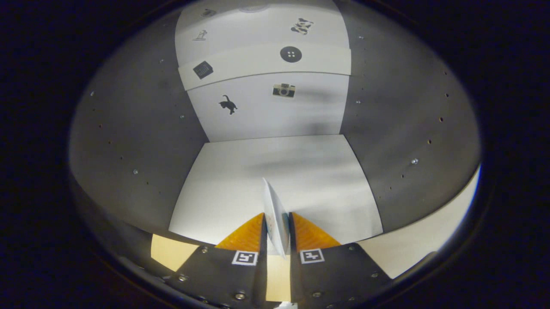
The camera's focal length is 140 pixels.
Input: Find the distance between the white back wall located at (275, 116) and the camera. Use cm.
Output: Approximately 28.9 cm.
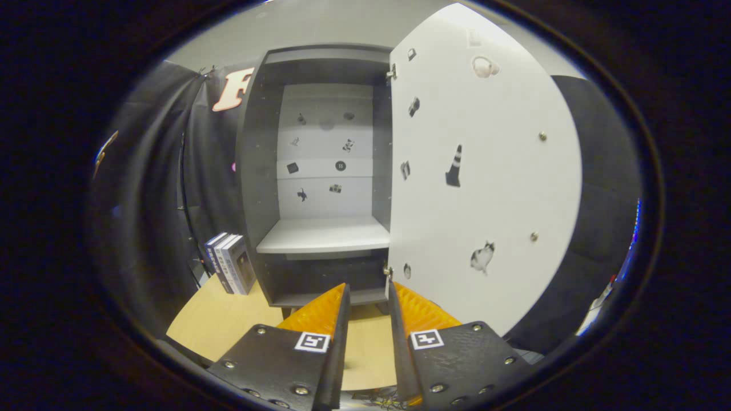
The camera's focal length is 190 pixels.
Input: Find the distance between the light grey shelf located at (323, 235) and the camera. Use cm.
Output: Approximately 48.0 cm.
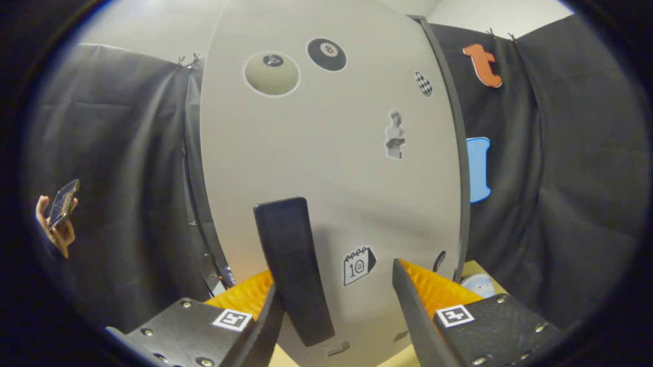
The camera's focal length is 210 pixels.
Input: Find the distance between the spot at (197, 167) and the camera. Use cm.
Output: Approximately 86.7 cm.
